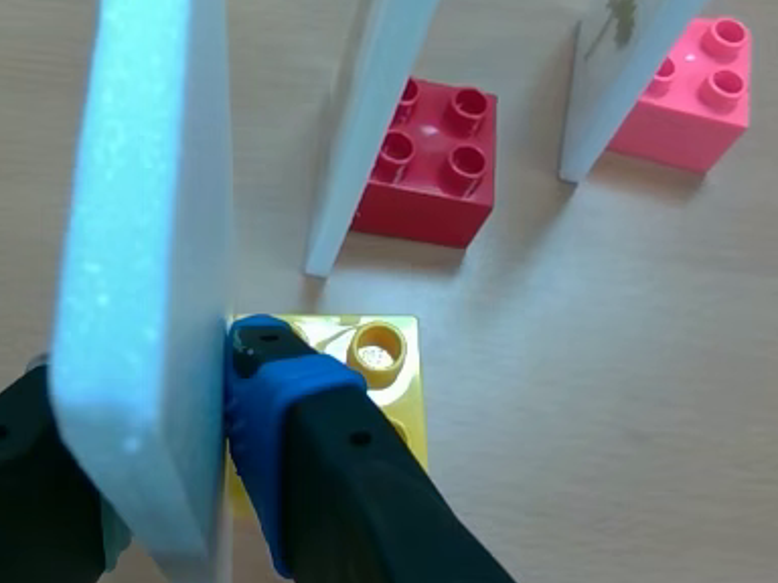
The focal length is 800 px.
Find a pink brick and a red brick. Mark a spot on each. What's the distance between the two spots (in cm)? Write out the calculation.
Pink brick: at (689, 96), depth: about 19.1 cm
Red brick: at (432, 156), depth: about 18.2 cm
Difference in the image plane: about 6.7 cm
Depth difference = 19.1 - 18.2 = 0.9 cm
Total distance = sqrt(difference in the image plane^2 + depth difference^2) = sqrt(6.7^2 + 0.9^2) = 6.8 cm
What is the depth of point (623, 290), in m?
0.196
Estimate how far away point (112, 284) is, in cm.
6.1
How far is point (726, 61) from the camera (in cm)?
19.3
